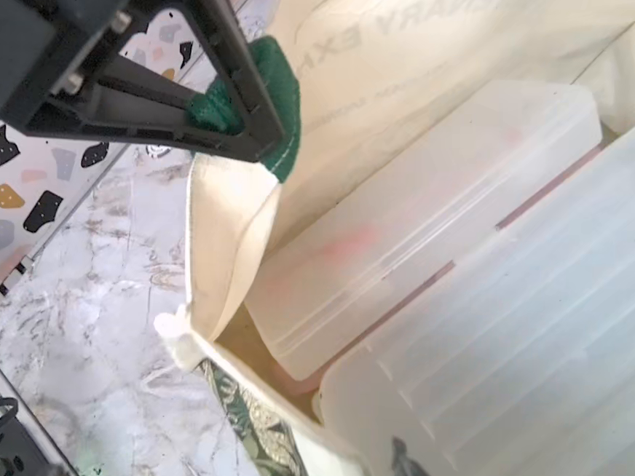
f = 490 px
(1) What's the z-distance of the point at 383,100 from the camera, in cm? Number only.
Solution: 24.7
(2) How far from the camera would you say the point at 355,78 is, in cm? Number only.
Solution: 22.2
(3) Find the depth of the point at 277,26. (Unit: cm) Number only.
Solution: 16.9
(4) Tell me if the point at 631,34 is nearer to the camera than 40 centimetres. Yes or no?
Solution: Yes.
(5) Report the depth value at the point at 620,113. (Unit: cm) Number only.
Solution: 25.9
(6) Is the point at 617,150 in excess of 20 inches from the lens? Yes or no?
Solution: No.
